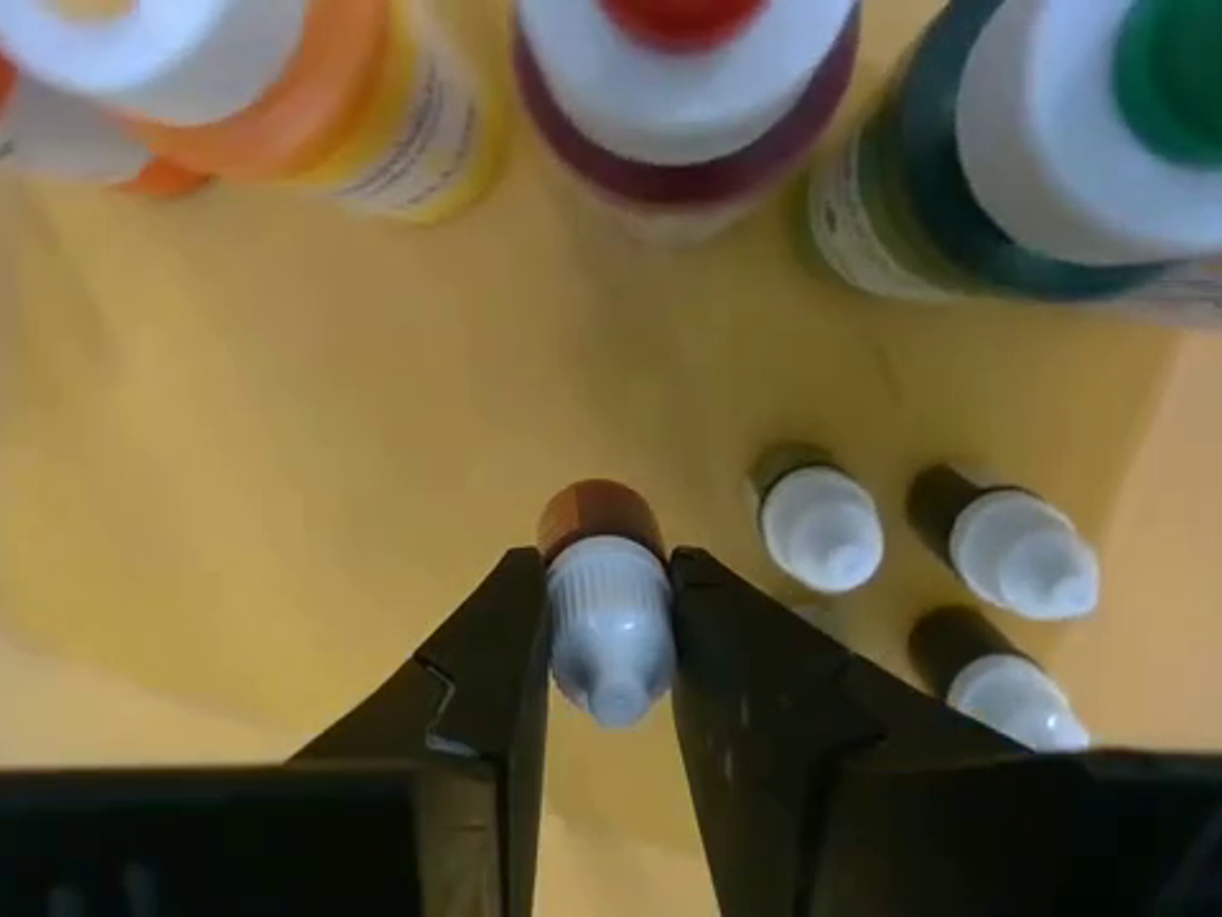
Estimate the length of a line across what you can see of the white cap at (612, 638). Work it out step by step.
True size ≈ 2.3 cm
Opposite edges: (605, 535), (618, 726)
Apparent size = √((618 − 605)² + (726 − 535)²) = 191 px
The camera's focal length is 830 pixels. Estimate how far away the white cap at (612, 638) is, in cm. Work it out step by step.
Distance from the camera = focal length × true size / apparent size = 830 × 2.3 / 191 = 10.0 cm
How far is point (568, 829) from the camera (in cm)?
18.7
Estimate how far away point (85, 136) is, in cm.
12.9
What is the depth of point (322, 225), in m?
0.168
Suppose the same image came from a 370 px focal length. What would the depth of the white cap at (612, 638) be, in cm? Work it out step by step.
Distance from the camera = focal length × true size / apparent size = 370 × 2.3 / 191 = 4.5 cm
